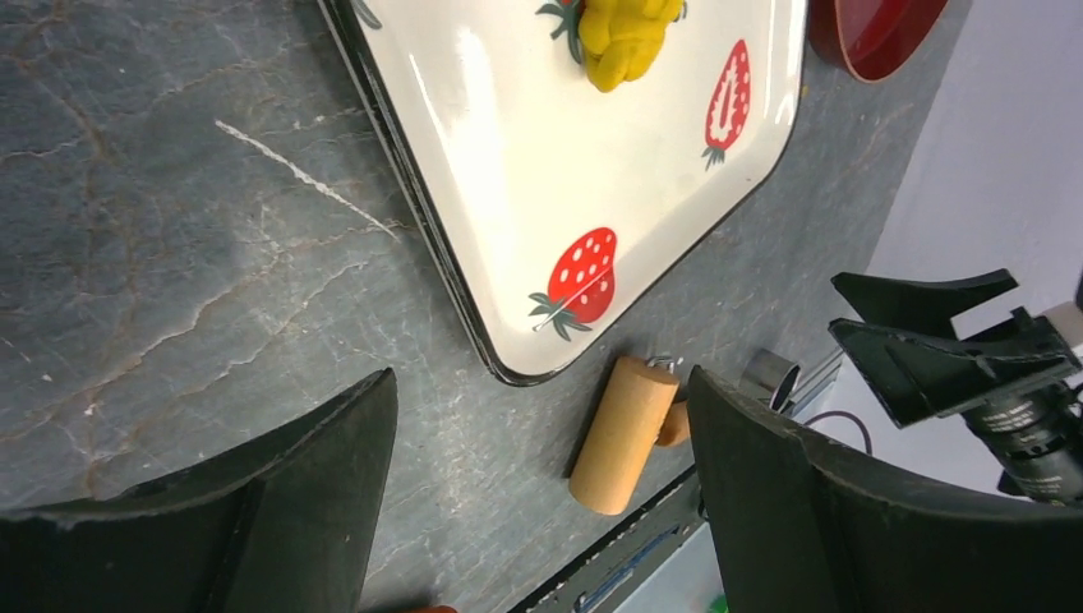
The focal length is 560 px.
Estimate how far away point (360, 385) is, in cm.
12.6
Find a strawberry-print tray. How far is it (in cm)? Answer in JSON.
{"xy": [570, 181], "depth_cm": 24.9}
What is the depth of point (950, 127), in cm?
65.7
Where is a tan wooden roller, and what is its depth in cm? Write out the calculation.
Pixel: (641, 390)
Edges: (591, 508), (651, 367)
Size in the image = √((651 - 591)² + (508 - 367)²) = 153 px
True size ≈ 9.7 cm
Distance = focal length · true size / size in the image = 560 · 9.7 / 153 = 35.5 cm
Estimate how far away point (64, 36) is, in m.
0.119
